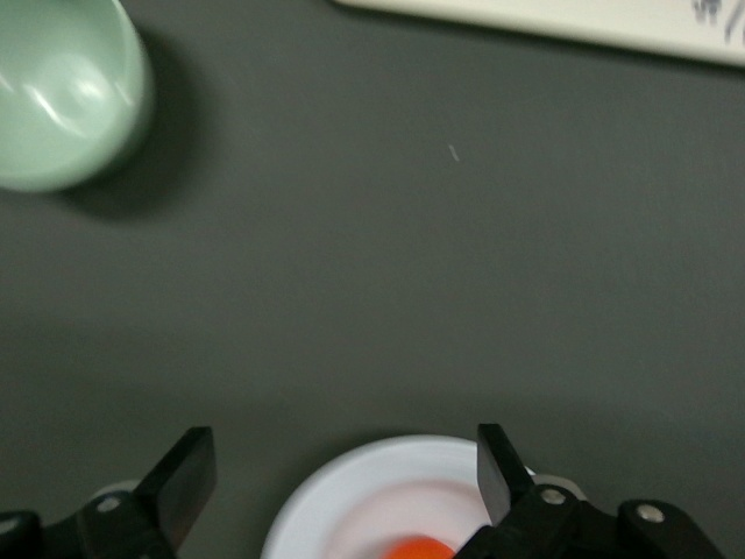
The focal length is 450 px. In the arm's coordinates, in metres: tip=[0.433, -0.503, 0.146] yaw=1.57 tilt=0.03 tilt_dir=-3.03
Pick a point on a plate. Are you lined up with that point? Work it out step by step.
Plate: at (394, 489)
Spot straight below the gripper: (362, 359)
Gap right in the picture ≈ 0.021 m
Gap up in the picture ≈ -0.087 m
Picture right, in the arm's axes = (cos(yaw), sin(yaw)) = (cos(1.57), sin(1.57)) = (0.001, 1.000)
Picture up, in the arm's axes = (-sin(yaw), cos(yaw)) = (-1.000, 0.001)
Move = gap right × picture right + gap up × picture up = 0.021 × (0.001, 1.000) + (-0.087) × (-1.000, 0.001) = (0.087, 0.021) m
Target = tip + move = (0.433, -0.503) + (0.087, 0.021) = (0.520, -0.482) m
Distance to move = √(0.087² + 0.021²) = 0.089 m
Lined up (within 0.02 m)? 0.089 ≥ 0.02, so no
